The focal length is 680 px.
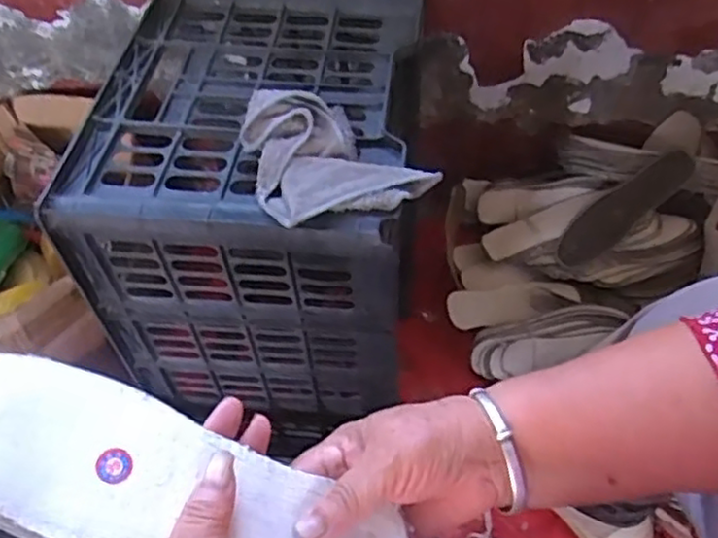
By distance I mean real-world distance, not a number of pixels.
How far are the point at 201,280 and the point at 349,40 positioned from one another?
0.890ft

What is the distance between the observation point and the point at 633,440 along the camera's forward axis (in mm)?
352

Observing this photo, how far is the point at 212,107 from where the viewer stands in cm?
59.2

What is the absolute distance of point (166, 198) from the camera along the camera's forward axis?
0.522 meters

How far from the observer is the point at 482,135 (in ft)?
3.297

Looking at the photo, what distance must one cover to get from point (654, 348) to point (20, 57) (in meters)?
0.882

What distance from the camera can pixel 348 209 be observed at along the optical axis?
0.488m

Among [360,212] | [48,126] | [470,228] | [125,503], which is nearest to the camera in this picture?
[125,503]

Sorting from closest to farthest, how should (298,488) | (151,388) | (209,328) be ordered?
1. (298,488)
2. (209,328)
3. (151,388)

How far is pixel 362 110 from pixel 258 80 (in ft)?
0.355

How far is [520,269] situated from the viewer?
3.265ft

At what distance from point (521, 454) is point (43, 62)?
0.849 metres

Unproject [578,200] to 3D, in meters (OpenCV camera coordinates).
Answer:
(0.324, -0.102, 0.999)

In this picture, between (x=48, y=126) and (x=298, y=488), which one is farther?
(x=48, y=126)

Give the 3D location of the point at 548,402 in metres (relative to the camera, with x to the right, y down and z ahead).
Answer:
(0.098, 0.069, 0.356)

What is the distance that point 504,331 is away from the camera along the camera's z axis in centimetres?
92.5

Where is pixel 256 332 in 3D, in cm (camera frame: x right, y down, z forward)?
(-9.5, 5.9, 63.9)

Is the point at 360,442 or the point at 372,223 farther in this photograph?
the point at 372,223

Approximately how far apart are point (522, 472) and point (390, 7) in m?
0.495

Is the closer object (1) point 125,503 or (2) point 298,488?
(1) point 125,503

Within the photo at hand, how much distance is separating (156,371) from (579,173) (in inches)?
25.48

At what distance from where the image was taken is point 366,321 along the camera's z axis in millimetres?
598

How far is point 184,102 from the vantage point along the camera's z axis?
59.2 centimetres
